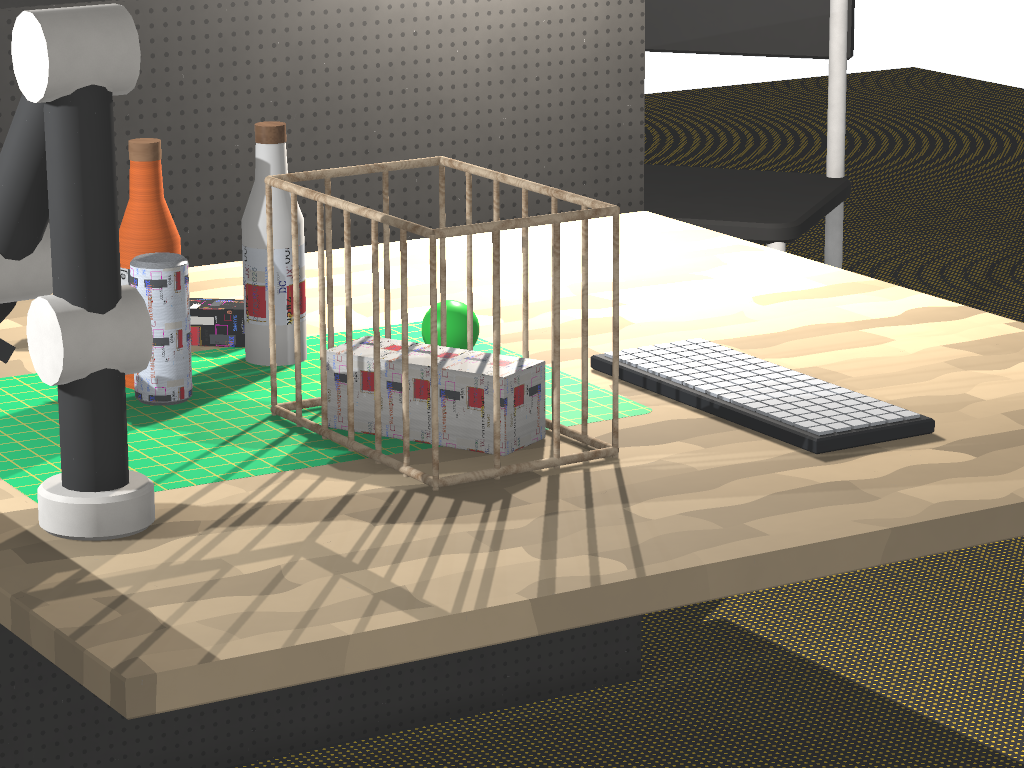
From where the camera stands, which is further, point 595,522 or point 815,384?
point 815,384

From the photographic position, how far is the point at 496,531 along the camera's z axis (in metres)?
2.340

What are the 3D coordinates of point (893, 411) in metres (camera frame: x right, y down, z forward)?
(0.337, 0.024, 2.622)

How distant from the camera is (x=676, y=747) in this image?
3.543 meters

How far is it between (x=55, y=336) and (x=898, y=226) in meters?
4.454

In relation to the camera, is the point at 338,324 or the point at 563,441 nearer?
the point at 563,441

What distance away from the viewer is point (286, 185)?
2597 mm

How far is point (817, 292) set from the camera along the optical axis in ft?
10.373

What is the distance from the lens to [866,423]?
2.583 metres

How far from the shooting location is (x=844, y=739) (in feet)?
11.699

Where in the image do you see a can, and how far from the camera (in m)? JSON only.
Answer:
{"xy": [168, 328], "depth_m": 2.698}

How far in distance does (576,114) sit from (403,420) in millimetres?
1139

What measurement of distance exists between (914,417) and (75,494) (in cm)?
75.6

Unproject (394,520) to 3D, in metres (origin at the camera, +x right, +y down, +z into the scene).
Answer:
(-0.094, 0.109, 2.370)

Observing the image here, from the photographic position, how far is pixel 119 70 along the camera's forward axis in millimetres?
2258

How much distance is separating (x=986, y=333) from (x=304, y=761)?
1.024 metres

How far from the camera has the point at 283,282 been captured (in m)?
2.843

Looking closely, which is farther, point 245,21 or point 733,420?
point 245,21

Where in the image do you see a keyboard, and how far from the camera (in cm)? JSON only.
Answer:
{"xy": [764, 396], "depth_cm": 267.4}
